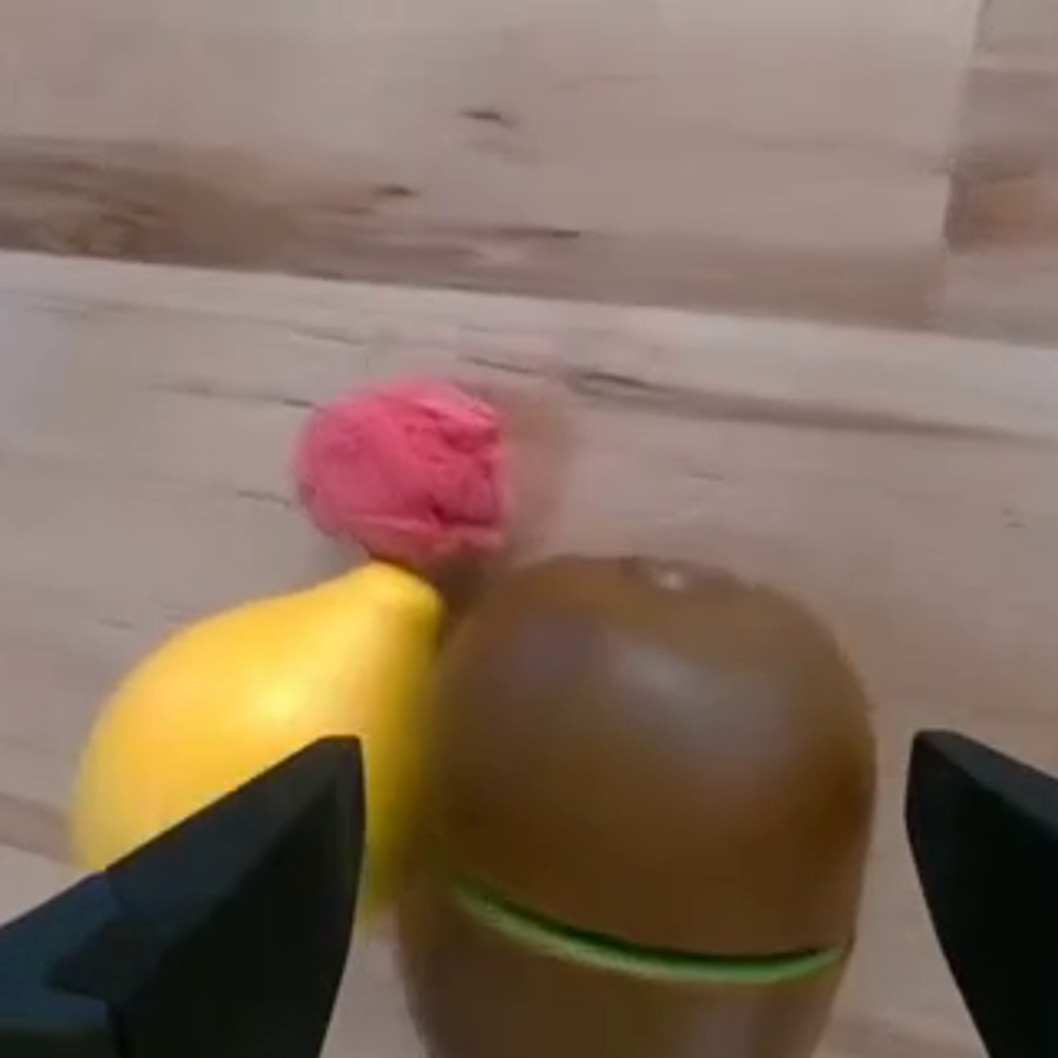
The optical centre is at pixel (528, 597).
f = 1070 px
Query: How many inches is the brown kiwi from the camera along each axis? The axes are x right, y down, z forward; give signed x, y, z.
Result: (0.3, 0.9, 3.9)
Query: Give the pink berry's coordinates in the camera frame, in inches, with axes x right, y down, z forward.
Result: (-0.6, -0.6, 5.0)
